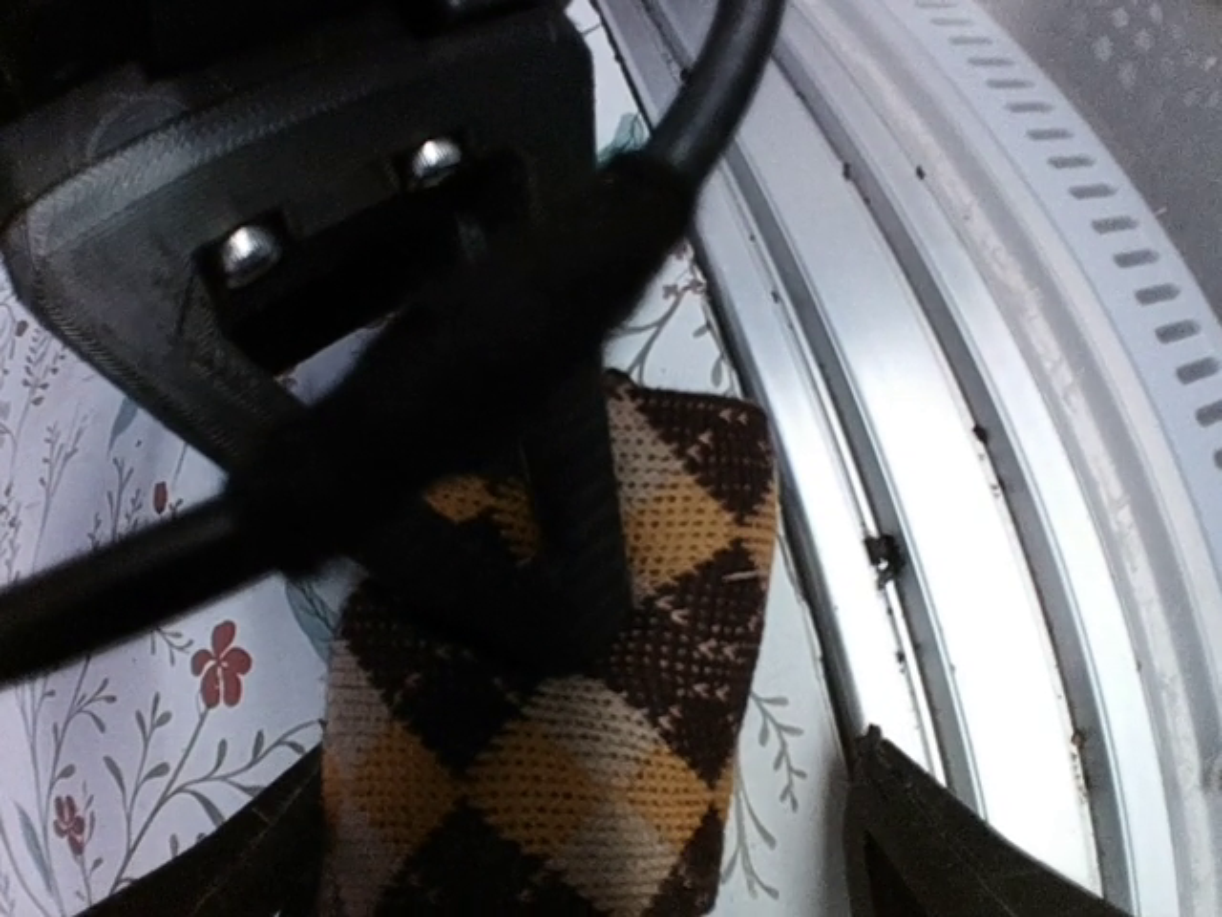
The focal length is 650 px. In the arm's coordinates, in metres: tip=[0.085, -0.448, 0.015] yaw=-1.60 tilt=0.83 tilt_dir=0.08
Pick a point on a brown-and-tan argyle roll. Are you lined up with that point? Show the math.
Brown-and-tan argyle roll: pixel (489, 791)
Where the gripper would land if lowered vertically: (607, 778)
Offset right in the picture ≈ -0.009 m
Offset up in the picture ≈ 0.003 m
Picture right, in the arm's axes = (cos(yaw), sin(yaw)) = (cos(-1.60), sin(-1.60)) = (-0.029, -1.000)
Picture up, in the arm's axes = (-sin(yaw), cos(yaw)) = (1.000, -0.029)
Move = offset right * picture right + offset up * picture up = -0.009 * (-0.029, -1.000) + 0.003 * (1.000, -0.029) = (0.003, 0.009) m
Target = tip + move = (0.085, -0.448) + (0.003, 0.009) = (0.088, -0.439) m
Distance to move = sqrt(0.003^2 + 0.009^2) = 0.009 m
Lined up (within 0.02 m)? 0.009 < 0.02, so yes
